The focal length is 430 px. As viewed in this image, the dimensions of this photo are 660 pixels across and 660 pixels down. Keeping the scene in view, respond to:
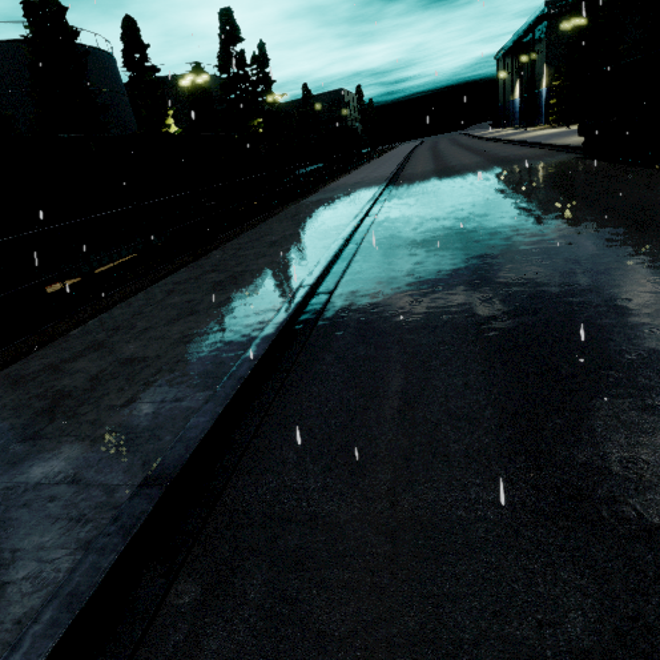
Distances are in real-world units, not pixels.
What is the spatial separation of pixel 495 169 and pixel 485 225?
1569 centimetres

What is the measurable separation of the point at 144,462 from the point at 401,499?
2.64 metres

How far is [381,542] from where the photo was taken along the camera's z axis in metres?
3.26

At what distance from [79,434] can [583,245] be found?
9998 millimetres

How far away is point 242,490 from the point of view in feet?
13.3

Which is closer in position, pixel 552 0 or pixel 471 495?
pixel 471 495

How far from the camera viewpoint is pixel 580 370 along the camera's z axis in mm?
5003

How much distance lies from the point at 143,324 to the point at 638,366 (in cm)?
846

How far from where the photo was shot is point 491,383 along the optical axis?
5.06 m

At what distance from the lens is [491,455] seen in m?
3.95

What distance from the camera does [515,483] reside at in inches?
141

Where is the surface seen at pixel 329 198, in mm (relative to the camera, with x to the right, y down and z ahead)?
(-95, -7788, 25953)

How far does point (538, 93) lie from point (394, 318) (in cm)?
8360

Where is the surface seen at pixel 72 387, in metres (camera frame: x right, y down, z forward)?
(-4.00, 0.91, 6.43)

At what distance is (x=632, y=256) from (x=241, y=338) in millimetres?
7380

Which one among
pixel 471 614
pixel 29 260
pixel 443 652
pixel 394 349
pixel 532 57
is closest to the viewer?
pixel 443 652

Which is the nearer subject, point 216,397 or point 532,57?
point 216,397

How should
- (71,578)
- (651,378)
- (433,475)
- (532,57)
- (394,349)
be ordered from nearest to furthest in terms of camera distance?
(71,578), (433,475), (651,378), (394,349), (532,57)

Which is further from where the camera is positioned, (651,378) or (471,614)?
(651,378)

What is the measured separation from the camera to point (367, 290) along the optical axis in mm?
9152

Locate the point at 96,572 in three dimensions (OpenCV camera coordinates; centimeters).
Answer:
(-176, 183, 305)

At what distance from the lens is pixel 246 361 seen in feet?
20.2

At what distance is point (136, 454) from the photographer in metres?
4.46
